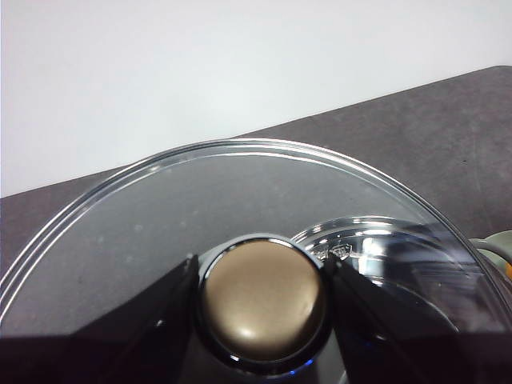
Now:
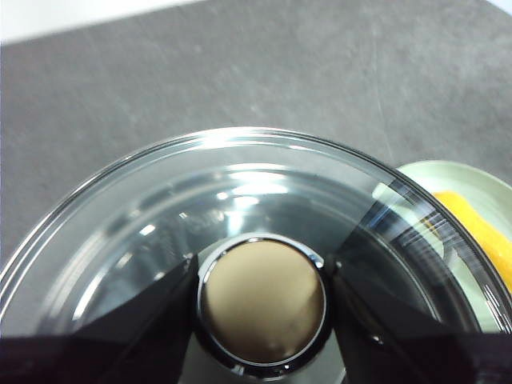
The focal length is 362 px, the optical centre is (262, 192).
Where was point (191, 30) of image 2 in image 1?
[321, 134]
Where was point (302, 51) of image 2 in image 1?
[408, 145]
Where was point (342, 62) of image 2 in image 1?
[443, 152]
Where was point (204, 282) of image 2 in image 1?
moved
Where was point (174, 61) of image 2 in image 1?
hidden
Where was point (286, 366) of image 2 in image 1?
moved
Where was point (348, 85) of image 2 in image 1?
[449, 170]
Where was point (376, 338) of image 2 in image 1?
on the gripper
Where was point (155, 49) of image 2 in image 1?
hidden
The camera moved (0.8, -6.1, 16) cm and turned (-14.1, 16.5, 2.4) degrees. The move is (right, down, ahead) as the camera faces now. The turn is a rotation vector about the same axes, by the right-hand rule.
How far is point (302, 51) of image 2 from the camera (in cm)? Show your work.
Match in image 1: (408, 145)
Lens distortion: small
With the camera's turn undone = (408, 145) rotated by (14.1, -16.5, -2.4) degrees = (298, 52)
Parallax in x = 298 - 302 = -4 px, too small to triangulate
Estimated depth ≈ 57.4 cm
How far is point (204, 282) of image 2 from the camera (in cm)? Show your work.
Match in image 1: it moved, so can't triangulate
Estimated depth ≈ 10.7 cm
